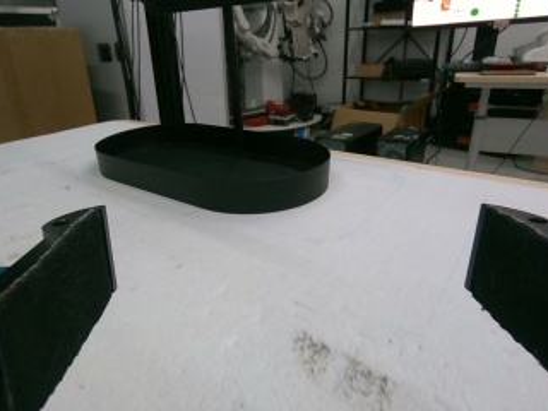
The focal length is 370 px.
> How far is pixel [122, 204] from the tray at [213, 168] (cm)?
About 11.8cm
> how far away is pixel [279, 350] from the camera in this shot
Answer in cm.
About 17.9cm
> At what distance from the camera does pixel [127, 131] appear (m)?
About 0.493m
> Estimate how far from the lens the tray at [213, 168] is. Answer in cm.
About 42.3cm
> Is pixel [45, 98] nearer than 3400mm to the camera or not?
Yes
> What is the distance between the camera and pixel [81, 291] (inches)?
About 3.0in
